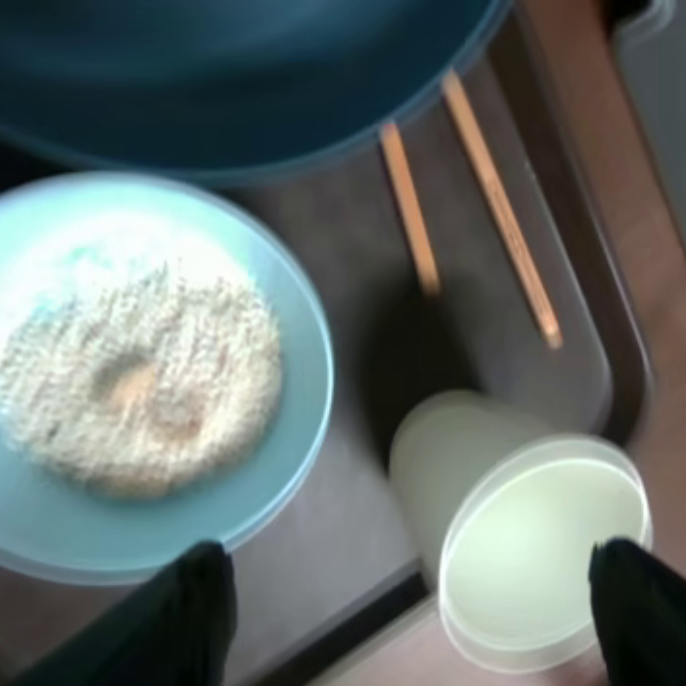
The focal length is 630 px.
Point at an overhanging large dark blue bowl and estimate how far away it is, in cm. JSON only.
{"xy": [202, 90], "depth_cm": 20.1}
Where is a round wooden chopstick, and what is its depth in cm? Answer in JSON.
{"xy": [466, 107], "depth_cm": 24.0}
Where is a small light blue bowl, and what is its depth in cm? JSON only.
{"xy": [61, 533], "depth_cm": 19.3}
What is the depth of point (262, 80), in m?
0.205
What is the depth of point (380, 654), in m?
0.293
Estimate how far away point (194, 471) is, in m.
0.217
